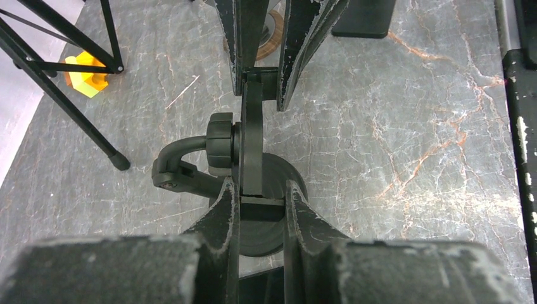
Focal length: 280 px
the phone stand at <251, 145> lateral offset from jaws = 0.3 in left
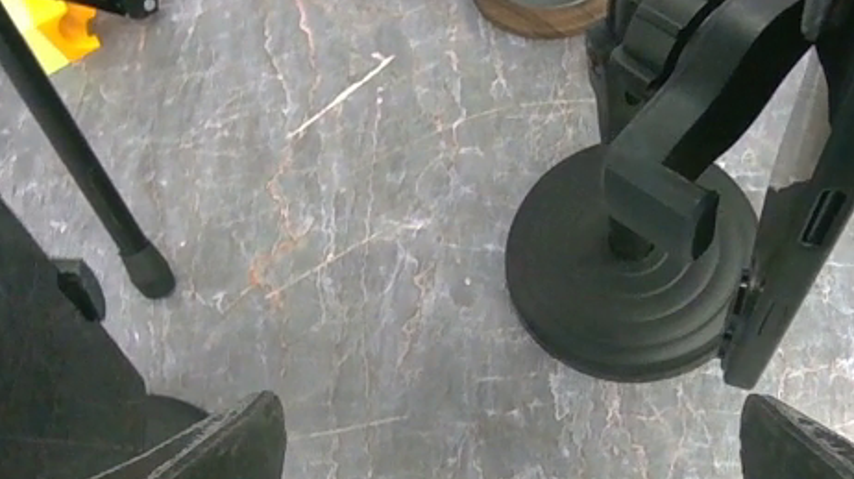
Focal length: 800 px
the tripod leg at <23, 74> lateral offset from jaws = 7.7 in left
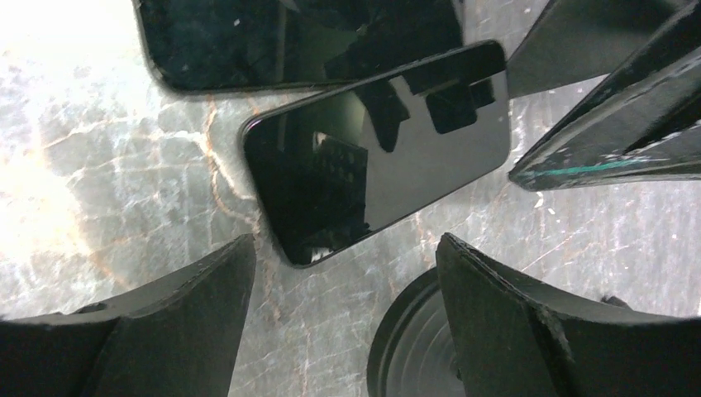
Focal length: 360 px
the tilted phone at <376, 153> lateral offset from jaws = 0.6 in right
